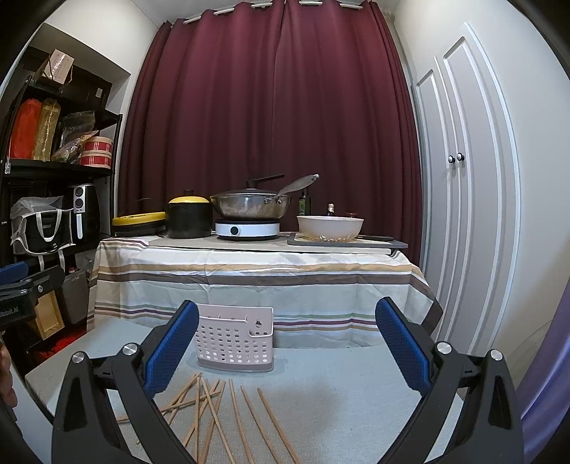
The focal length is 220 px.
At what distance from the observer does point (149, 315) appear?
2.177 feet

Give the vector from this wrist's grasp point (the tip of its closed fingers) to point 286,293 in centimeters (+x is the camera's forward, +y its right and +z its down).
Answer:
(48.3, -0.1, 11.3)

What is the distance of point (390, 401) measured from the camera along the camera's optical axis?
0.311 m

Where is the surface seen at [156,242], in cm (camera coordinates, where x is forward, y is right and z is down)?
(73.9, -50.8, 0.5)

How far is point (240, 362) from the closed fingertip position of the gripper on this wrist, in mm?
395

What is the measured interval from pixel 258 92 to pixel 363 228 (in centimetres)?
95.9

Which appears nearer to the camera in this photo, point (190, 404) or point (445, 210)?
point (190, 404)

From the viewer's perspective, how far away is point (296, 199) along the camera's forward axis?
42.91 inches

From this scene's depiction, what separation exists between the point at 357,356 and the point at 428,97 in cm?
125.4

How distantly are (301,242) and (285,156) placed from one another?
57.7 cm

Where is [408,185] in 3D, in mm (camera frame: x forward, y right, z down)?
(893, 574, -264)

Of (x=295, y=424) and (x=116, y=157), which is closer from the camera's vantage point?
(x=295, y=424)

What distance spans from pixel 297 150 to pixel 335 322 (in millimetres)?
848

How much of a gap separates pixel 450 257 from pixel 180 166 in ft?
4.822

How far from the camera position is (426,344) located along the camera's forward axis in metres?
0.070

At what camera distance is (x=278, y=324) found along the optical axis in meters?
0.627

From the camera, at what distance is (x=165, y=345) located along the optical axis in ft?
0.243

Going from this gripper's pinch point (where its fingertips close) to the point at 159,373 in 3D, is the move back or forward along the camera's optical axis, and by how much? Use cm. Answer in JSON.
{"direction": "back", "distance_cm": 6.5}

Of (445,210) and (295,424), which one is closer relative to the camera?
(295,424)

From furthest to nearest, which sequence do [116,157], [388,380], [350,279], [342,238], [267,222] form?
[116,157] → [267,222] → [342,238] → [350,279] → [388,380]

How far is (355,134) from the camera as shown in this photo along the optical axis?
1.013 m

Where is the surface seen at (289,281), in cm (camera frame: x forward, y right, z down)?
(60.7, 0.6, 11.5)

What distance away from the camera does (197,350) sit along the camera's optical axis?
42.8 centimetres

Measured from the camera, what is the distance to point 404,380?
362mm

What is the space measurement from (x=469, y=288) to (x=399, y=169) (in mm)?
623

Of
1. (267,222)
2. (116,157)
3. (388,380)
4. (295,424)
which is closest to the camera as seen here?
(295,424)

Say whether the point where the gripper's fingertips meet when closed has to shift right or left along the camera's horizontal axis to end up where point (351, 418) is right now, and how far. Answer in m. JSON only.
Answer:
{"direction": "right", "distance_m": 0.118}
